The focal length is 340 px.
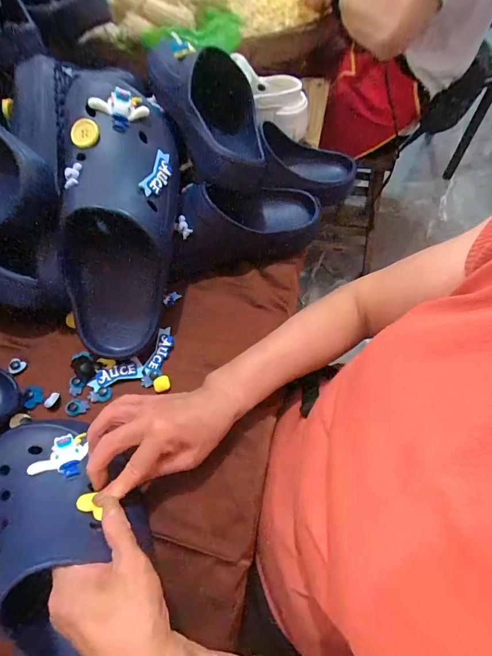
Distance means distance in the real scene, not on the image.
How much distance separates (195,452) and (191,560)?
10.3 centimetres

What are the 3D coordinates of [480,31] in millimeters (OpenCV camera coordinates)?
(513, -650, 748)

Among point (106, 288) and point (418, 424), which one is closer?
point (418, 424)

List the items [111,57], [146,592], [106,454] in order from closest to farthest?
[146,592], [106,454], [111,57]

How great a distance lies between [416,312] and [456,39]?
80.2cm

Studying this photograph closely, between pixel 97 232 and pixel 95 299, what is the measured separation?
78 mm

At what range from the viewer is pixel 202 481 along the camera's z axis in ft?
1.160

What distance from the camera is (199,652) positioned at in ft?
0.810

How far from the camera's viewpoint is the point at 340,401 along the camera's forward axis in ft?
0.949

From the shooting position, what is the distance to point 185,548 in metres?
0.324

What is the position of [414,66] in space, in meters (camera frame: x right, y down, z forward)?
(0.341, -0.529, 0.690)

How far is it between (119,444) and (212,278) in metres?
0.250

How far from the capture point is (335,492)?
25.0cm

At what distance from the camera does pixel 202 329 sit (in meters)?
0.439

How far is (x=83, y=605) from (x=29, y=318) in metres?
0.325

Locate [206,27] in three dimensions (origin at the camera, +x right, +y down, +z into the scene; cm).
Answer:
(-7.8, -58.6, 66.5)

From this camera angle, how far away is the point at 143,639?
221 mm

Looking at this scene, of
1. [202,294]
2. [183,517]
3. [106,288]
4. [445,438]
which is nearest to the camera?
[445,438]

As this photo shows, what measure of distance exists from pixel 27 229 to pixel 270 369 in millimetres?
305

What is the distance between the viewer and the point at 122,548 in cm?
25.7

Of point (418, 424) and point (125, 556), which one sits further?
point (125, 556)

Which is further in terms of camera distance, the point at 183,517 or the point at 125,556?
the point at 183,517

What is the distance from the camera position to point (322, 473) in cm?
27.4
